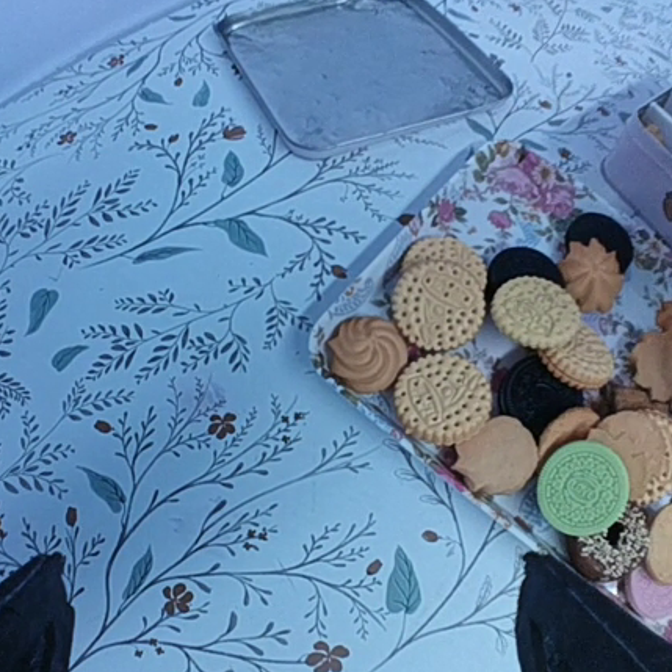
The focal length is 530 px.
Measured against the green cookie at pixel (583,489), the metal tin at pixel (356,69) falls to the left in the image.
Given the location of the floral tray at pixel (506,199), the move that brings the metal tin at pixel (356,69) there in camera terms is 88 millimeters right, 115 millimeters down and 59 millimeters back.
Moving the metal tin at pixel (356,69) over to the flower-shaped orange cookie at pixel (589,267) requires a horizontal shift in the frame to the right.
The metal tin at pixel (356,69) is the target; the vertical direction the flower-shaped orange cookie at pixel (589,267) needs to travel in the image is up.
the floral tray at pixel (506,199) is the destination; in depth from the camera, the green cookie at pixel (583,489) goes farther
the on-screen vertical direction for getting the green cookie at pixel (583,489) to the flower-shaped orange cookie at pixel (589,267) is up
